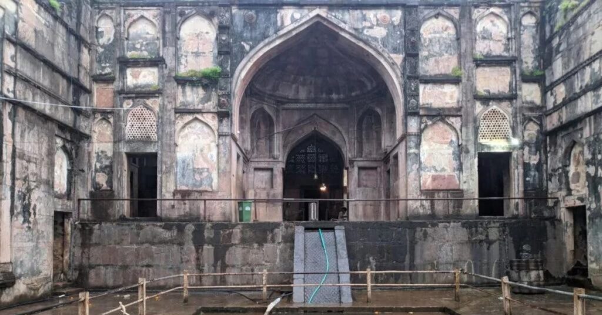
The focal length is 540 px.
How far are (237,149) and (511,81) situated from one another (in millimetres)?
8812

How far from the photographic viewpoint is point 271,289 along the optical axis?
45.2 ft

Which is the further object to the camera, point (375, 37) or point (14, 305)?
point (375, 37)

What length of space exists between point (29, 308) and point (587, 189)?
522 inches

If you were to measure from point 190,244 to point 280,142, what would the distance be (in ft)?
25.8

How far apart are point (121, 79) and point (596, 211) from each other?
43.8 feet

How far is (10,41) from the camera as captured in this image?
11.9m

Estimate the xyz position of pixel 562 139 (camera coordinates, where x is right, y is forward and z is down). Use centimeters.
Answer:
(725, 1502, -50)

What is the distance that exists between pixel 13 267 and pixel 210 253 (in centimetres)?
458

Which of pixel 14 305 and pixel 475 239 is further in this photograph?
pixel 475 239

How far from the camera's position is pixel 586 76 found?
13797 mm

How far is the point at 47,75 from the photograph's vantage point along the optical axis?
13.5 m

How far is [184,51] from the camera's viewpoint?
53.5 ft

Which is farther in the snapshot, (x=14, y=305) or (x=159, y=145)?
(x=159, y=145)

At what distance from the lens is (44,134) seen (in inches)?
518

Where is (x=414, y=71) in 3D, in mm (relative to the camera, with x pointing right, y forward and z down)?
(3399, 16219, -2556)

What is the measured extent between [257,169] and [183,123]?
5.63 metres

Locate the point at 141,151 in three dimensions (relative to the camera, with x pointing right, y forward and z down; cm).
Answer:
(-469, 1596, -18)

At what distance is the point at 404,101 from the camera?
16.2m

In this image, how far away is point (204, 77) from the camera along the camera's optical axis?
52.9 feet

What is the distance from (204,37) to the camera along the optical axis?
1639cm
